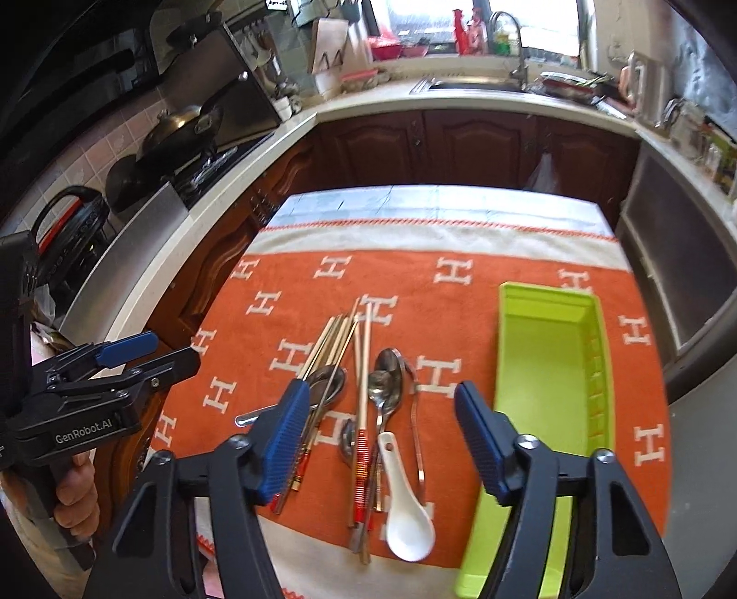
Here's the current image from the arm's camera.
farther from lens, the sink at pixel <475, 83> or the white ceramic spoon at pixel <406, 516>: The sink.
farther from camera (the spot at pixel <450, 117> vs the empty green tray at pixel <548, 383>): The spot at pixel <450, 117>.
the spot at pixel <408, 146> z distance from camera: 79.1 cm.
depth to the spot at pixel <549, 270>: 33.1 cm.
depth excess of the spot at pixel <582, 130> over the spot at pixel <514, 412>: 31.6 cm.
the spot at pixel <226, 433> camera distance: 28.2 cm.
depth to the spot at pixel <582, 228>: 36.9 cm.
